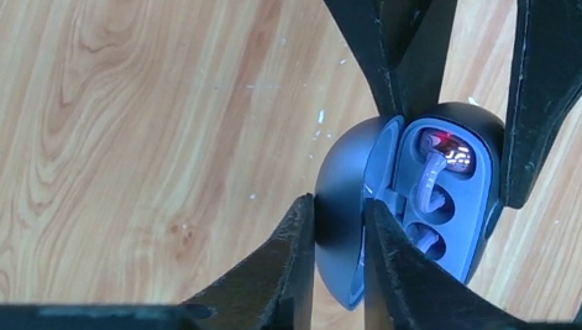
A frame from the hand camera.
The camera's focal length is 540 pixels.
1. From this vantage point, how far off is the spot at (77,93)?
366 mm
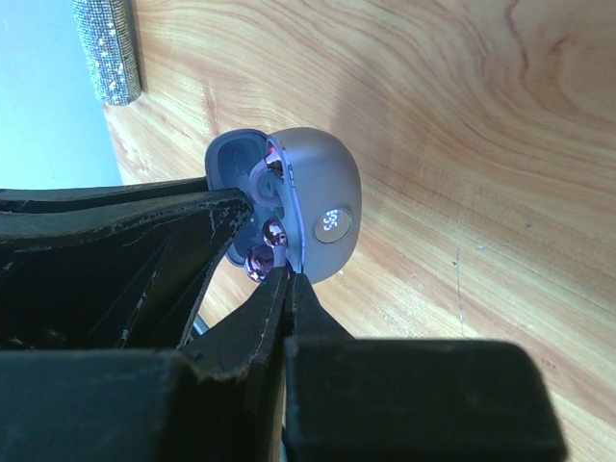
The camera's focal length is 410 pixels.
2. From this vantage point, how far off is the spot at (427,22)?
129 mm
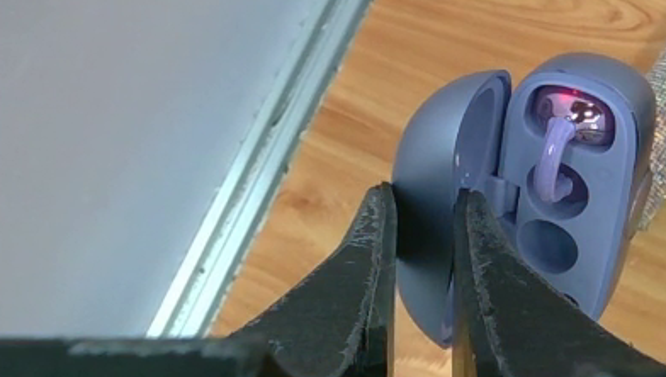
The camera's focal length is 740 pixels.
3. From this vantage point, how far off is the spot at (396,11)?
435 mm
